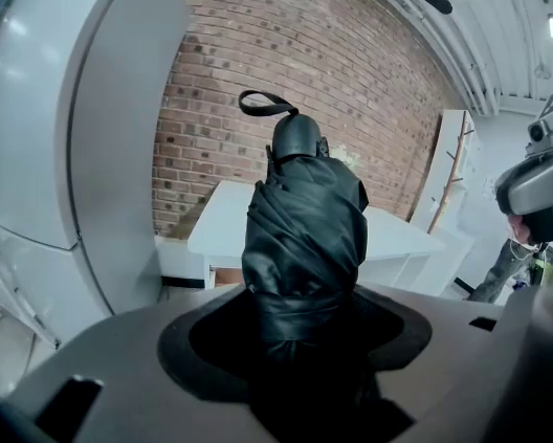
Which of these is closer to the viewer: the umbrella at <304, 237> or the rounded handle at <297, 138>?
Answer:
the umbrella
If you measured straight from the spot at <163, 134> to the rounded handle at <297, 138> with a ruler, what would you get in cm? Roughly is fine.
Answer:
84cm
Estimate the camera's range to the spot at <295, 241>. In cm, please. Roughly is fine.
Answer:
7cm
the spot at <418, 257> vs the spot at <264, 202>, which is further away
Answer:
the spot at <418, 257>
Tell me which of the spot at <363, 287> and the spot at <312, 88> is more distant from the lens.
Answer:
the spot at <312, 88>
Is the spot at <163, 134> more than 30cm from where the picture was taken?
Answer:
yes
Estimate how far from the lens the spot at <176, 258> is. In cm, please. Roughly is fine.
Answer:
87cm
